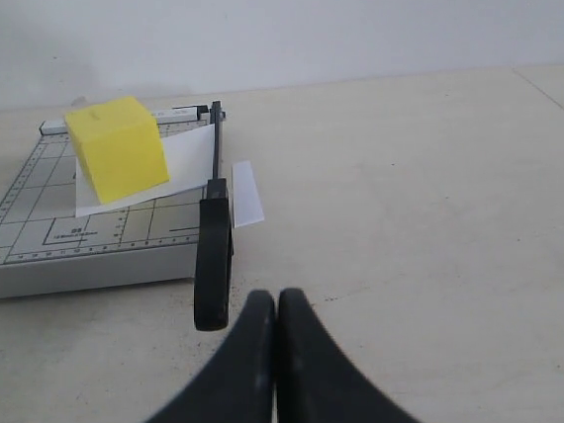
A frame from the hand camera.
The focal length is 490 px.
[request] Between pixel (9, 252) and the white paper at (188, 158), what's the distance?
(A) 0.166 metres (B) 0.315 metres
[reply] A
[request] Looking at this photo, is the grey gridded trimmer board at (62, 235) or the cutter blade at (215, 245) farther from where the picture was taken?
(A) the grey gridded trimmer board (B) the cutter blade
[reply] A
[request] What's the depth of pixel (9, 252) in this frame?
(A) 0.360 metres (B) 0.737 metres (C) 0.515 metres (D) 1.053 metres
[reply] A
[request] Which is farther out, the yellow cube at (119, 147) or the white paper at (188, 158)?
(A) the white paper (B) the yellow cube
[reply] A
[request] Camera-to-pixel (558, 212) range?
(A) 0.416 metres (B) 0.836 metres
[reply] A
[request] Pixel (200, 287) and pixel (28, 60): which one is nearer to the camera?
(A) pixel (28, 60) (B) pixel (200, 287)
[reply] B
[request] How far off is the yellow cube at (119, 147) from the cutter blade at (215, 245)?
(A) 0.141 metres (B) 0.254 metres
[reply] A
